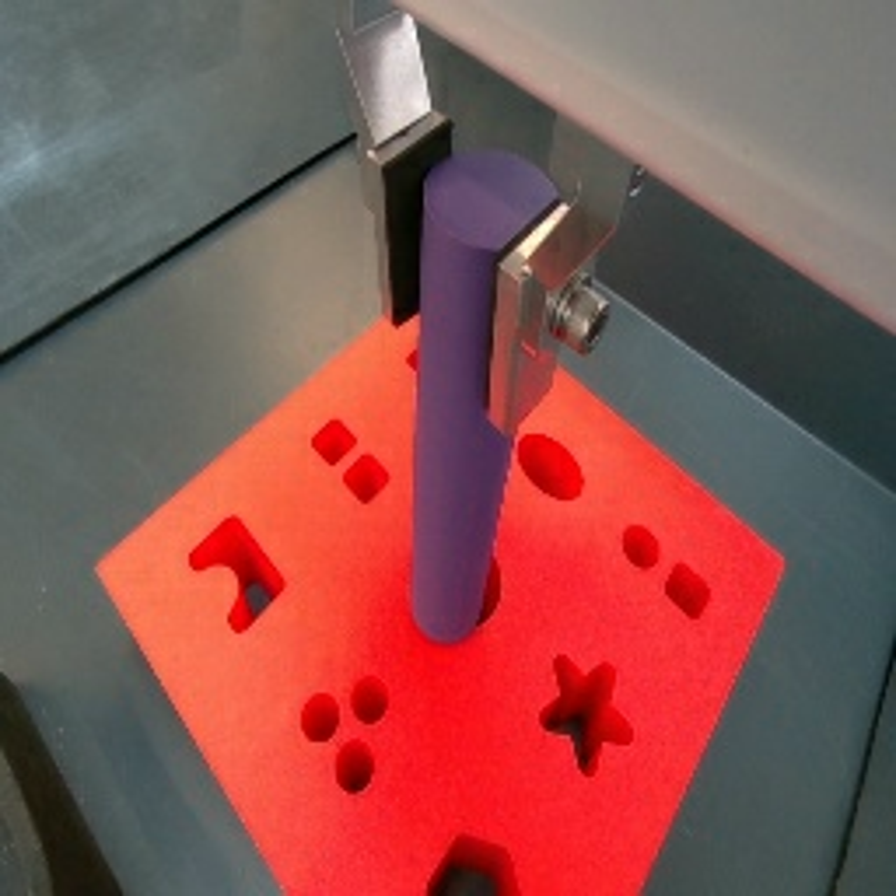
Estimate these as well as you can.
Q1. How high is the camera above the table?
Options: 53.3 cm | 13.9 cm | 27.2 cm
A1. 27.2 cm

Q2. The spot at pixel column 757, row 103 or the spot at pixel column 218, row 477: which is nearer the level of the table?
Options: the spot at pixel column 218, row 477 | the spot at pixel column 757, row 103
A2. the spot at pixel column 218, row 477

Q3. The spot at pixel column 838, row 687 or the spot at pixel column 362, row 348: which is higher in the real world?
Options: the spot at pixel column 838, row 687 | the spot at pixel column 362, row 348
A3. the spot at pixel column 362, row 348

